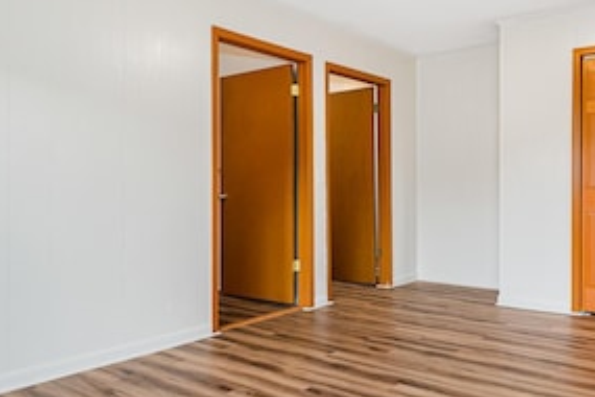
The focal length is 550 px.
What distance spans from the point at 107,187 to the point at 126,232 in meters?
0.30

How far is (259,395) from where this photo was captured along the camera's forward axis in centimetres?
274

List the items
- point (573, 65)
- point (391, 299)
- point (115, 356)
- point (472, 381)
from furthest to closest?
1. point (391, 299)
2. point (573, 65)
3. point (115, 356)
4. point (472, 381)

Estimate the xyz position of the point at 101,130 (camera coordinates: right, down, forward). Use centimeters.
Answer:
(-109, -39, 329)

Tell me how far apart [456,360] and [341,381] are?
75 centimetres

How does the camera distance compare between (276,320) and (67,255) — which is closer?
(67,255)

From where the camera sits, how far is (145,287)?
3.52 meters

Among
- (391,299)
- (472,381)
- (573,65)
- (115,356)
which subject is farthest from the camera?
(391,299)

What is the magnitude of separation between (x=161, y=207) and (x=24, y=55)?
3.73 feet

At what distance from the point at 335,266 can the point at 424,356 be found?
9.14ft

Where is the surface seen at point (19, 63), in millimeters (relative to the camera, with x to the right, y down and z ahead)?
(-1380, -687, 2967)

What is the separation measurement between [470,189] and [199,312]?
10.0 feet

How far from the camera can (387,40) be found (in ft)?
17.3

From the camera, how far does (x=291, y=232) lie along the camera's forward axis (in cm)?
468

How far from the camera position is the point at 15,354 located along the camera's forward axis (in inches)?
117

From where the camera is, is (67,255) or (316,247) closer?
(67,255)

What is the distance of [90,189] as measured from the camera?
325 centimetres

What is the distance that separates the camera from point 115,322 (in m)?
3.37

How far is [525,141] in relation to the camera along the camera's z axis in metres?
4.39

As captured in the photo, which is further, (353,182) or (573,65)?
(353,182)

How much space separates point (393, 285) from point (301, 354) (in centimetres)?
235

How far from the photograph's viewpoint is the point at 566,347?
3.29 metres

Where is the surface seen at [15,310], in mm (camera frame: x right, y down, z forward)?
(-1393, 562, 2968)
